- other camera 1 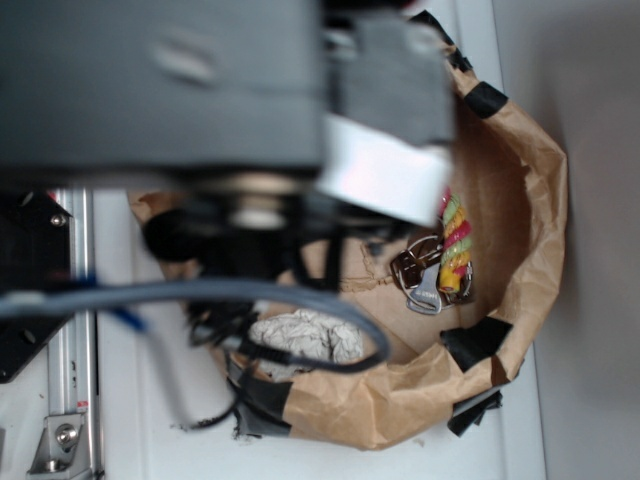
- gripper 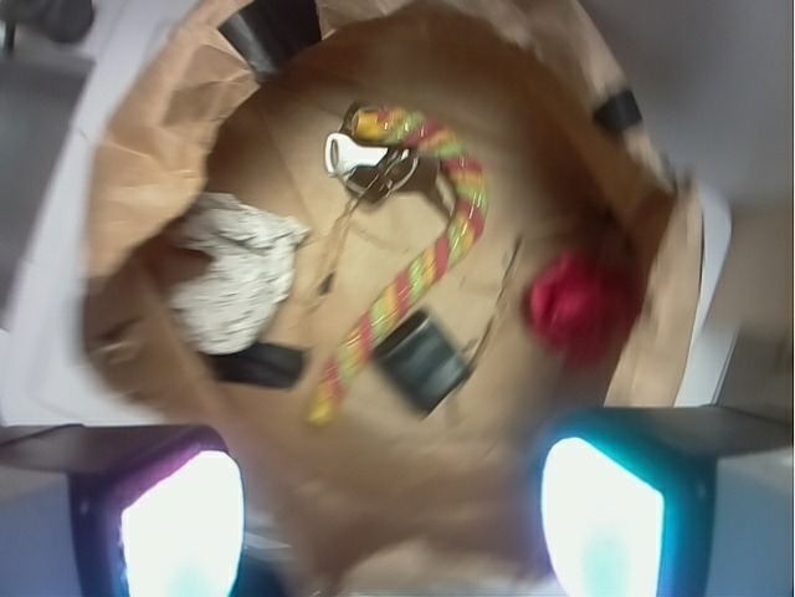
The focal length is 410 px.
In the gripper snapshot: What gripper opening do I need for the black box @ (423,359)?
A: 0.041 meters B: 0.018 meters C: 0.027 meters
A
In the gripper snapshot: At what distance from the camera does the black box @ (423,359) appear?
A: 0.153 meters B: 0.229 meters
B
